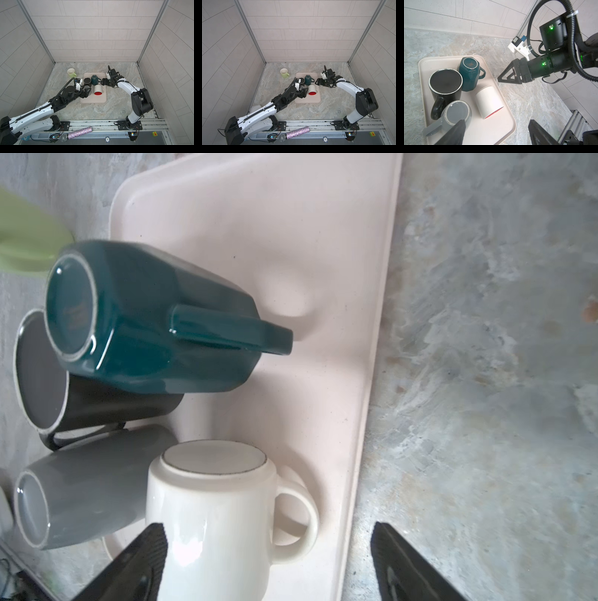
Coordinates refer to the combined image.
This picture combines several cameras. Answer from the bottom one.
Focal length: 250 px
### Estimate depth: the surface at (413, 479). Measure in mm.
167mm

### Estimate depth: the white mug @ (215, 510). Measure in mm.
128mm

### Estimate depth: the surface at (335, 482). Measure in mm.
182mm

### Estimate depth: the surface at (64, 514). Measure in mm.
143mm

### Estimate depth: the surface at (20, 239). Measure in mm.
238mm

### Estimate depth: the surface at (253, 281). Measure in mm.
206mm

